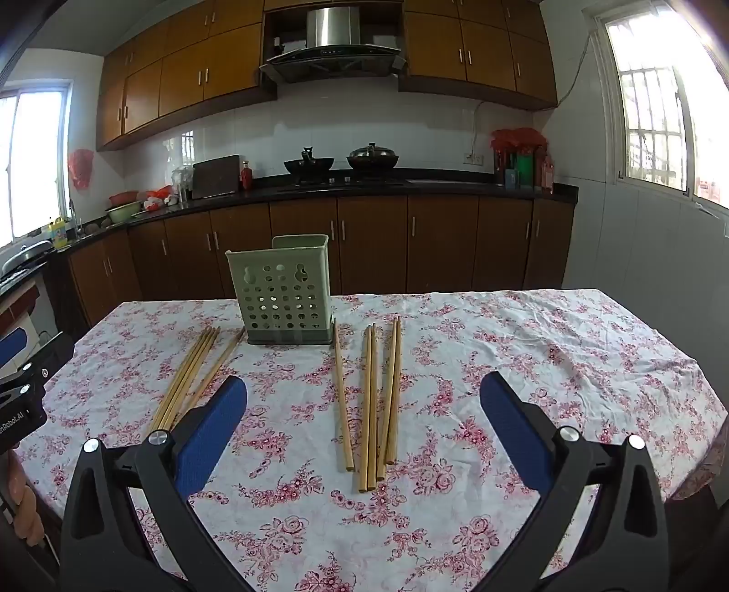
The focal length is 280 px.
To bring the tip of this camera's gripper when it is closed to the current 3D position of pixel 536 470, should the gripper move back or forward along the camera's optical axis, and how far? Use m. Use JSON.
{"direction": "back", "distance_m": 0.070}

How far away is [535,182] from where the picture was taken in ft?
5.28

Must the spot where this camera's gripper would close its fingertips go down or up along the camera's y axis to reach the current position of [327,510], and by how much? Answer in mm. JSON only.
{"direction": "down", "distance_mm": 130}

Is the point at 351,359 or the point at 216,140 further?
the point at 216,140

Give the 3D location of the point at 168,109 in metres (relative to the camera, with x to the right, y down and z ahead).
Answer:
(-1.323, -1.261, 1.232)

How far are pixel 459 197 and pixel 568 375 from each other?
1.30m

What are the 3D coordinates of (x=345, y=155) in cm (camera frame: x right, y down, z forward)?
(-12.7, -96.9, 177.9)

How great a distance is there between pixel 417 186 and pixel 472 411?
52.91 inches

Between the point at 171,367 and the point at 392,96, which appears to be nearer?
the point at 171,367

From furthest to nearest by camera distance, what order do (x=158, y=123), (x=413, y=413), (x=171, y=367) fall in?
(x=158, y=123)
(x=171, y=367)
(x=413, y=413)

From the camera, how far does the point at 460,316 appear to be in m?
0.45

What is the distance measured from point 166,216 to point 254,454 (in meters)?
1.73

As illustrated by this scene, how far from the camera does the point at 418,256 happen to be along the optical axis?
60.16 inches

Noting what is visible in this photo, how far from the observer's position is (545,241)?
1482mm

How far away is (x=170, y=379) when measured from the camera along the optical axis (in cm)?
29.8

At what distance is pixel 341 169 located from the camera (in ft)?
5.93

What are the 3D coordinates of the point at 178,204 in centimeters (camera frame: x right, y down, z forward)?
(-134.5, -66.3, 164.5)

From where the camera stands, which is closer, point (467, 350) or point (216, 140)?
point (467, 350)

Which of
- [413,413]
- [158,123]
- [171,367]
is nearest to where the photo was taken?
[413,413]

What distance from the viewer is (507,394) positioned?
8.6 centimetres

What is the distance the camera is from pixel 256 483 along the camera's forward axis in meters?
0.19

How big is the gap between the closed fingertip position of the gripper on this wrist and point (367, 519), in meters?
0.14

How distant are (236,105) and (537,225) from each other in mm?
2183

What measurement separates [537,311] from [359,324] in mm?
326

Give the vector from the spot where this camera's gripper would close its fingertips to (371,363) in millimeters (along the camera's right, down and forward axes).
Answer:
(8, 47, 211)

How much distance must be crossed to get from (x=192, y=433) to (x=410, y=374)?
0.916 ft

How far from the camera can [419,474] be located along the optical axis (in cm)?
19.9
